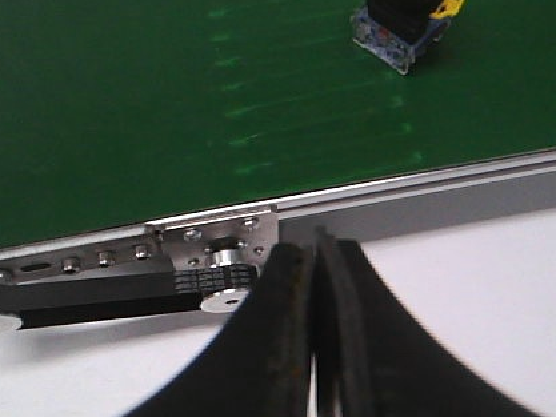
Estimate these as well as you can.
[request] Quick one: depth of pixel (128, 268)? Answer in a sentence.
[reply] The distance from the camera to pixel (128, 268) is 29.8 centimeters.
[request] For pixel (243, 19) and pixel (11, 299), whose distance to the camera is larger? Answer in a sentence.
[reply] Of pixel (243, 19) and pixel (11, 299), the more distant from the viewpoint is pixel (243, 19).
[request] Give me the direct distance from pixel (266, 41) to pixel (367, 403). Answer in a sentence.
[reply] The straight-line distance between pixel (266, 41) and pixel (367, 403) is 25.8 centimeters.
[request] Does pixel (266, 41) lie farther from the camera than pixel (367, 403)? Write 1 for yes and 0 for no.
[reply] 1
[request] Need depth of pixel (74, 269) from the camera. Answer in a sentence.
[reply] The range from the camera to pixel (74, 269) is 28.0 centimeters.
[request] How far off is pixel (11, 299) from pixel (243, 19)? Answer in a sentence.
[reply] Between pixel (243, 19) and pixel (11, 299), the distance is 16.0 centimeters.
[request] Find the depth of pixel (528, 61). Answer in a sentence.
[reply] Seen from the camera, pixel (528, 61) lies at a depth of 29.9 centimeters.
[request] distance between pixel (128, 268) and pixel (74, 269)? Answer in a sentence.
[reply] The actual distance between pixel (128, 268) and pixel (74, 269) is close to 2.6 centimeters.
